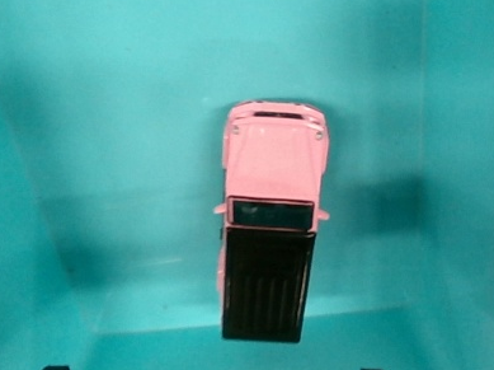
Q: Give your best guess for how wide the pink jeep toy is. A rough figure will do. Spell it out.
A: forty-five millimetres
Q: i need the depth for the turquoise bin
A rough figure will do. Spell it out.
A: two hundred fifteen millimetres
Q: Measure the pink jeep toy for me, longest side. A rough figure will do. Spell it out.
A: one hundred twenty-three millimetres
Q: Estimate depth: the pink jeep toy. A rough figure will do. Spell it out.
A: two hundred thirty-seven millimetres
